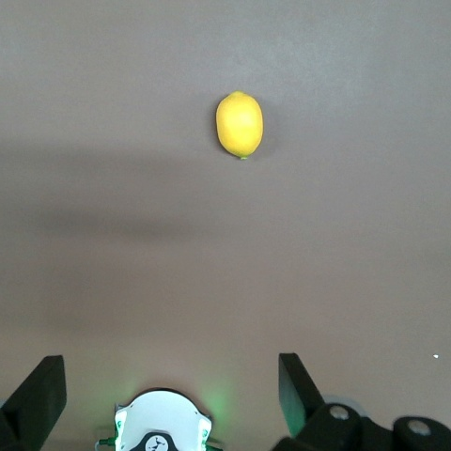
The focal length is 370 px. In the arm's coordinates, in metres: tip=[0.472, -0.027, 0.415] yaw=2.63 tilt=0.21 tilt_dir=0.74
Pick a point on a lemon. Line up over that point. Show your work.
Lemon: at (240, 124)
Spot straight below the gripper: (204, 182)
Offset right in the image ≈ 0.049 m
Offset up in the image ≈ 0.086 m
Image right, in the arm's axes = (cos(yaw), sin(yaw)) = (cos(2.63), sin(2.63)) = (-0.872, 0.490)
Image up, in the arm's axes = (-sin(yaw), cos(yaw)) = (-0.490, -0.872)
Move = offset right × image right + offset up × image up = 0.049 × (-0.872, 0.490) + 0.086 × (-0.490, -0.872) = (-0.085, -0.051) m
New position = tip + move = (0.472, -0.027) + (-0.085, -0.051) = (0.387, -0.078) m
Distance to move = √((-0.085)² + (-0.051)²) = 0.099 m
Already lined up (within 0.02 m)? 0.099 ≥ 0.02, so no
